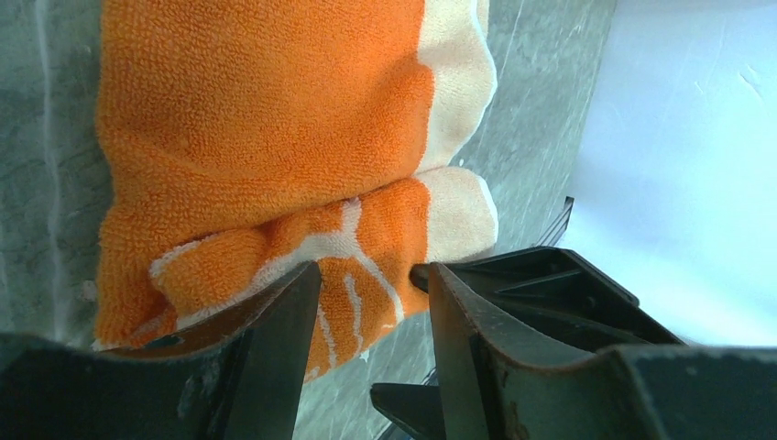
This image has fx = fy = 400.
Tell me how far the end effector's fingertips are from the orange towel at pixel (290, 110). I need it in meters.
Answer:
0.064 meters.
